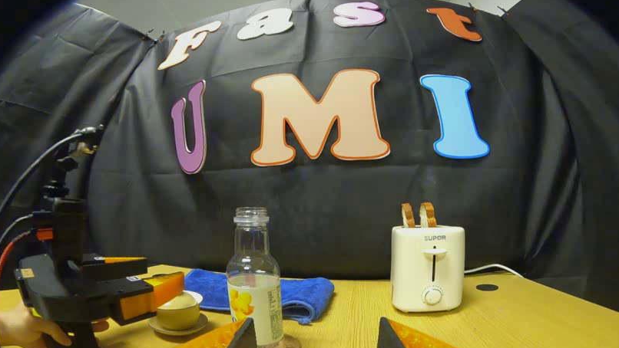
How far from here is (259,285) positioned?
9.41 inches

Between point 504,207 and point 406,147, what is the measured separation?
1.116 feet

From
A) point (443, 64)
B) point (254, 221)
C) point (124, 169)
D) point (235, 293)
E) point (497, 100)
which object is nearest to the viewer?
point (235, 293)

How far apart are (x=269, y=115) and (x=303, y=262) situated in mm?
508

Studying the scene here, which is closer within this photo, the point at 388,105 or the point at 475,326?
the point at 475,326

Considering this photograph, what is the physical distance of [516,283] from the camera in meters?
0.387

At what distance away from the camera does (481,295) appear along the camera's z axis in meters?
0.366

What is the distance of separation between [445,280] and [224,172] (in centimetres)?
67.6

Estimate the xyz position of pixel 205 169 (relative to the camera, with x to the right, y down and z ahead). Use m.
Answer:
(-0.340, -0.027, 0.753)

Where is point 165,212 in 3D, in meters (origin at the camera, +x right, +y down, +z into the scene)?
(-0.491, 0.126, 0.719)

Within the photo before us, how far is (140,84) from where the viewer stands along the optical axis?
0.935 metres

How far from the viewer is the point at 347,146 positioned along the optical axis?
25.84 inches

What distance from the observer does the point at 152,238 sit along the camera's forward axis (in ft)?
2.267

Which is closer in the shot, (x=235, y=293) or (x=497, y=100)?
(x=235, y=293)

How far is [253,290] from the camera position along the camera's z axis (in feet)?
0.766

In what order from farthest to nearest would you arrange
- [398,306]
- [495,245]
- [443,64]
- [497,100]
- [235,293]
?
[443,64] > [497,100] > [495,245] > [398,306] > [235,293]

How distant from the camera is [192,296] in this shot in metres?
0.301

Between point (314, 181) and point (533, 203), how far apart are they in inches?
25.93

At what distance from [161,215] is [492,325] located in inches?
36.94

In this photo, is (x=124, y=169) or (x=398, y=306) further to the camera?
(x=124, y=169)

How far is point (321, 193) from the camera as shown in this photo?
65.7 centimetres

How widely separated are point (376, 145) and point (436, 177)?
0.617 feet

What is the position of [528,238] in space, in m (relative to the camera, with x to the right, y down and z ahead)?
(0.635, 0.171, 0.473)
